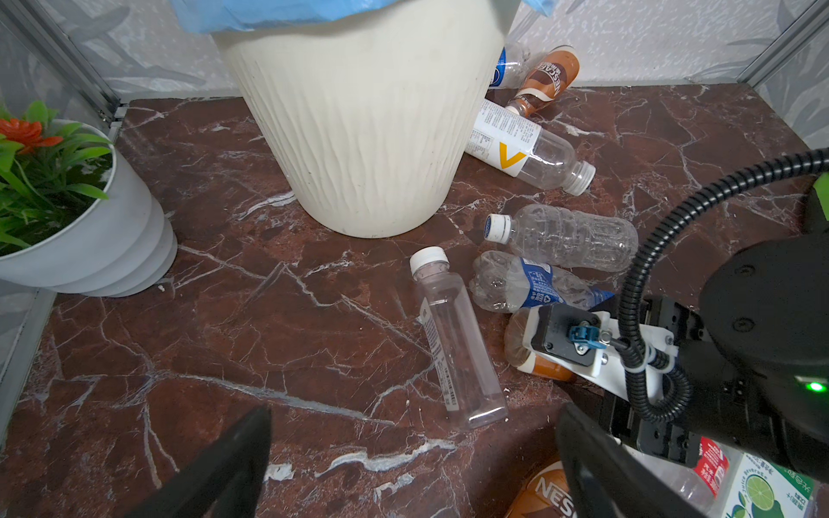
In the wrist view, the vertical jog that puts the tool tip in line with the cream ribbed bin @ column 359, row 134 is 6.8 centimeters up.
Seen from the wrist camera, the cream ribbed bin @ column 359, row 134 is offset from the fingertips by 3.7 centimeters to the left.
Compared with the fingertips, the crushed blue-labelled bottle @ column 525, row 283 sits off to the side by 11.8 centimeters to the right.
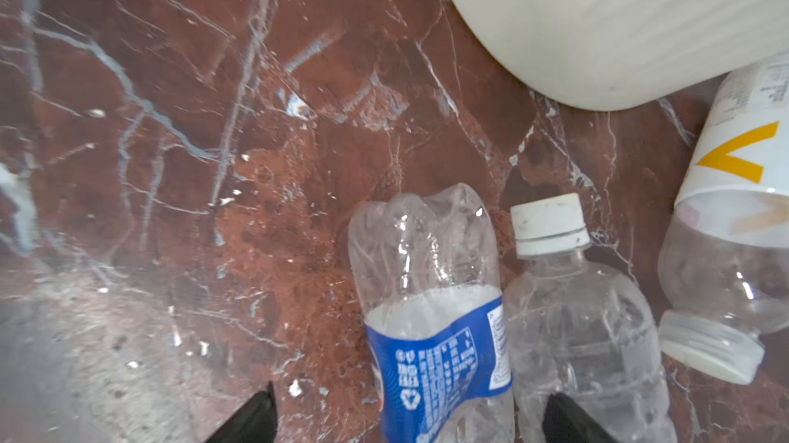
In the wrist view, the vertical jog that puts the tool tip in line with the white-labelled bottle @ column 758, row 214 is 2.1 centimeters up.
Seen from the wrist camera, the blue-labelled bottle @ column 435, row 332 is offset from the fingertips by 1.2 centimeters to the right.
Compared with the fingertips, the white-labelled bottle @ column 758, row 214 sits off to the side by 17.9 centimeters to the right.
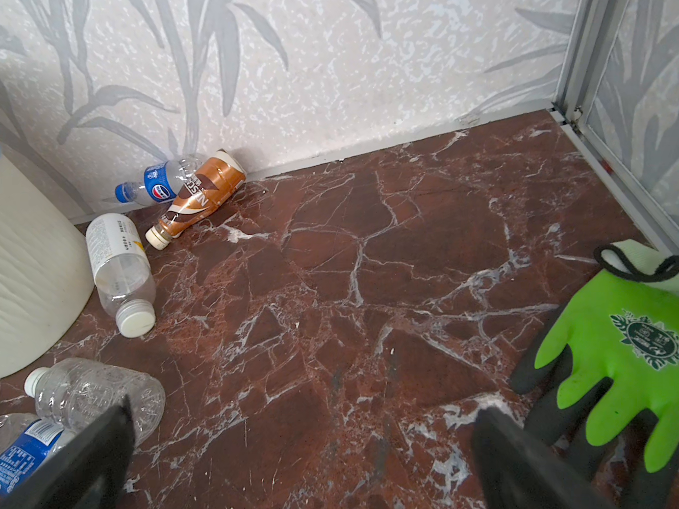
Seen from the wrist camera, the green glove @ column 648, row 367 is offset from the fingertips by 25.6 centimeters to the right.
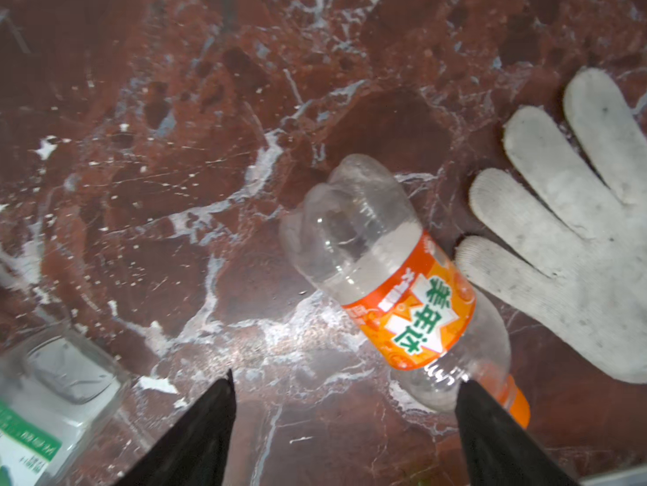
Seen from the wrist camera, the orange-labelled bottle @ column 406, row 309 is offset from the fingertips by 2.9 centimeters to the right.
